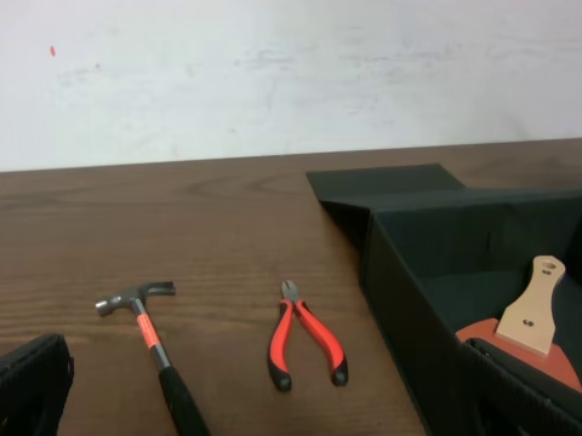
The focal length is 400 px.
Prompt: In the wrist-mounted camera's picture, how far above or below the tool's aim does the orange blade located at (x=555, y=359) appear in cm? Tell me briefly.
Response: Target offset 13.1 centimeters down.

Prompt: To aim at the black handle located at (x=186, y=417), must I shift up or down in what my camera sees? Tell me briefly.
Response: Go down to aim at the black handle located at (x=186, y=417).

Prompt: Does the end effector have to travel left to line up with the hammer located at (x=130, y=300)? Write 1 for yes and 0 for no.
Response: 1

Prompt: Report the distance the black handle located at (x=186, y=417) lies ahead of the fingertips along the gripper's heading. Measure in cm. Tell me briefly.
Response: Close to 9.7 centimeters.

